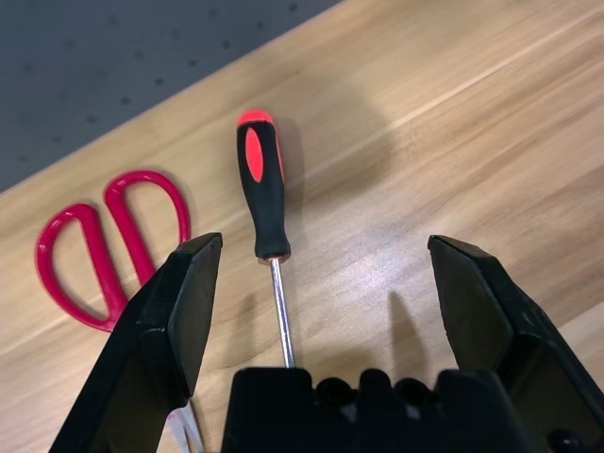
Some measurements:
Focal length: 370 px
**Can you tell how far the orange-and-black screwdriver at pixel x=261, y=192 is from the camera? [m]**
0.206 m

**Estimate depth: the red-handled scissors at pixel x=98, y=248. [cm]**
21.9 cm

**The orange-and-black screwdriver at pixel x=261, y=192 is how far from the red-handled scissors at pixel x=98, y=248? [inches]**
4.1 in

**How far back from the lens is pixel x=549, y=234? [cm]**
19.1 cm

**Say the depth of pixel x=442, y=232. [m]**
0.200 m

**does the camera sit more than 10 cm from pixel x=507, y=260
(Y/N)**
Y

